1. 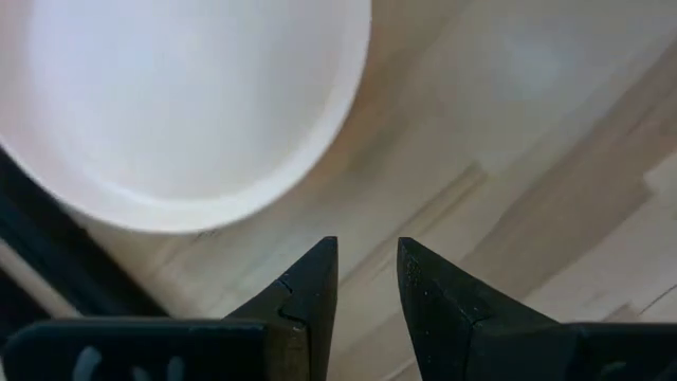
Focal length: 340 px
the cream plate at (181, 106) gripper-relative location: Left by 88mm; up by 39mm; forward by 75mm
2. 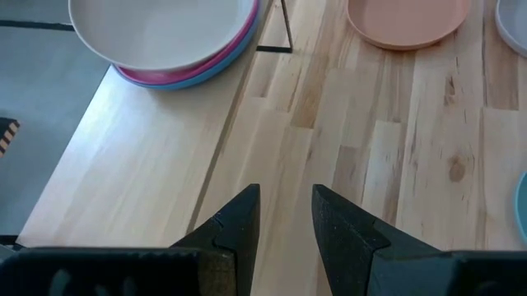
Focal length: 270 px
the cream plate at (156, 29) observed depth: 335mm
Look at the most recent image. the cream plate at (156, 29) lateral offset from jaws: Left by 148mm
